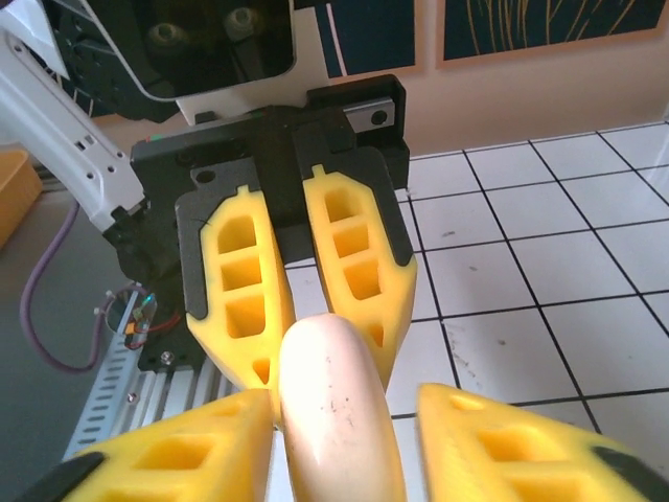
pixel (163,302) depth estimate: 46.4 centimeters
estimated 3D distance, pixel (466,49) to pixel (346,187): 59.9 centimeters
excess range of pixel (205,210) relative to pixel (462,475): 5.9 centimeters
pixel (466,49) depth value: 61.0 centimeters
